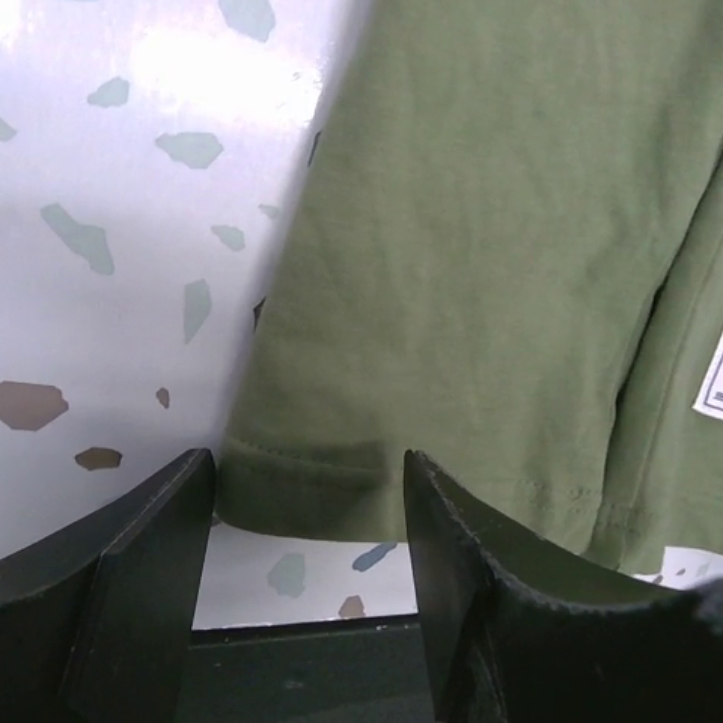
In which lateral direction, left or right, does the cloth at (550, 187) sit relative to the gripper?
Right!

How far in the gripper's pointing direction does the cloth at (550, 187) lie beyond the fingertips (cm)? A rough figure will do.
It's 7cm.

